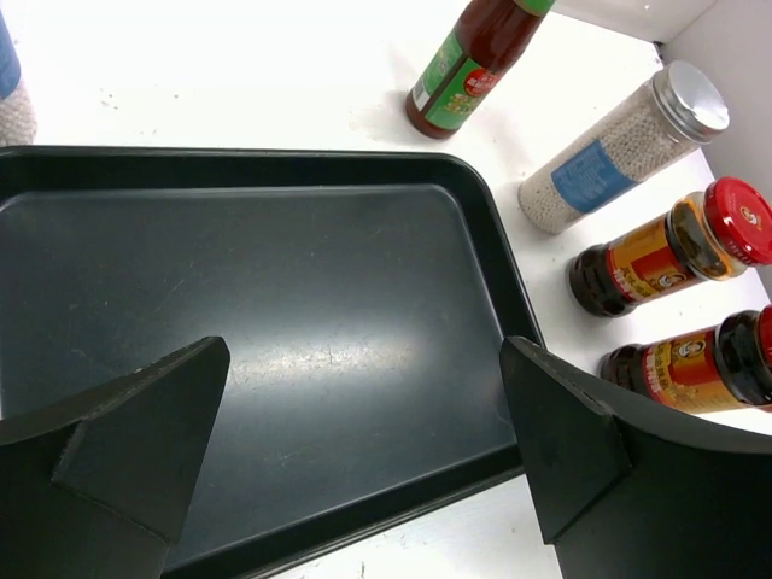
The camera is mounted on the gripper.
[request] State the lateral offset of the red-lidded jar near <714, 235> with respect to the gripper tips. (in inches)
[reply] 8.9 to the right
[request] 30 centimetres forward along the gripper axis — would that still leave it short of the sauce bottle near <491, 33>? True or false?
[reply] false
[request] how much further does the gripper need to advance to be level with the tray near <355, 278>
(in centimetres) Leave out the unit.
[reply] 13.5
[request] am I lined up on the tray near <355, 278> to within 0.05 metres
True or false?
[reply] false
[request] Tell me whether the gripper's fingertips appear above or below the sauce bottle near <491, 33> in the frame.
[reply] below
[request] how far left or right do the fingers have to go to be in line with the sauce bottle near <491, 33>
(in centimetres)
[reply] 8.2 to the right
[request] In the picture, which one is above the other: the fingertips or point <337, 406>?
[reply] the fingertips
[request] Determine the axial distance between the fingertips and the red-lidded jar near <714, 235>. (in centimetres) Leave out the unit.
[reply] 14.1
